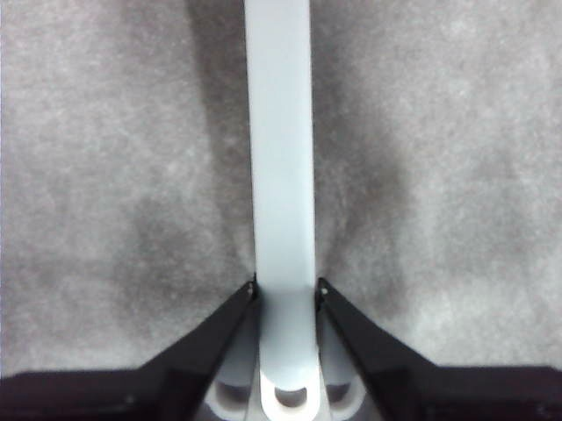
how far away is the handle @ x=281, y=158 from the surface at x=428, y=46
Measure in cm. ~7.2 cm
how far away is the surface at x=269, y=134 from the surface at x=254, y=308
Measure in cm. ~5.0 cm
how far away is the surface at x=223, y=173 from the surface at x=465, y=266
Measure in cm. ~9.0 cm
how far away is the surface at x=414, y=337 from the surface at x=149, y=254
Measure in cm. ~9.4 cm
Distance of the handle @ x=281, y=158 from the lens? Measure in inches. ~4.5 in
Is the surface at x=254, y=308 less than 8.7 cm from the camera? no
